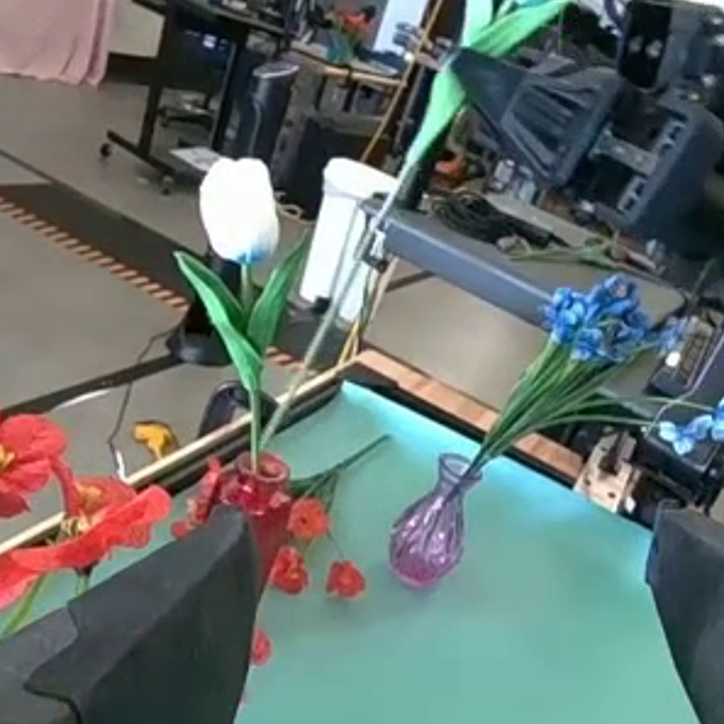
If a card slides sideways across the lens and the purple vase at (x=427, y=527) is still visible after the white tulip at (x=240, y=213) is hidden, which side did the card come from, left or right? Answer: left
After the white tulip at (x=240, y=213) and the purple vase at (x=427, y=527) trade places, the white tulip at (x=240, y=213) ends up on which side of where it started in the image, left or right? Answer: right
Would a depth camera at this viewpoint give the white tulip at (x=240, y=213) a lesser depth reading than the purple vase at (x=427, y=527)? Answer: yes
